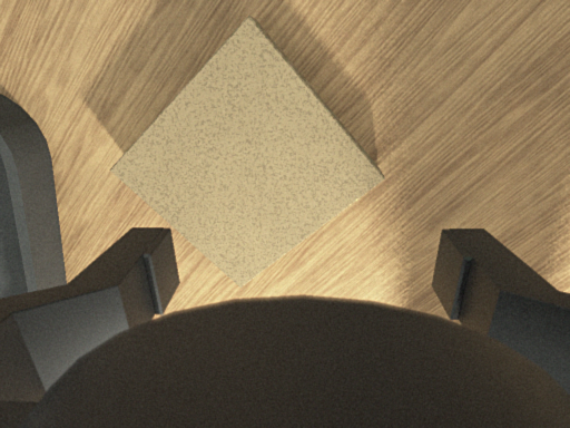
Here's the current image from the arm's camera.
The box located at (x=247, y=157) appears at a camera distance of 21 centimetres.
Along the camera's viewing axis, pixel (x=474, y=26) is 19 centimetres out.
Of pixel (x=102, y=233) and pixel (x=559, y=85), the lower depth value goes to pixel (x=559, y=85).
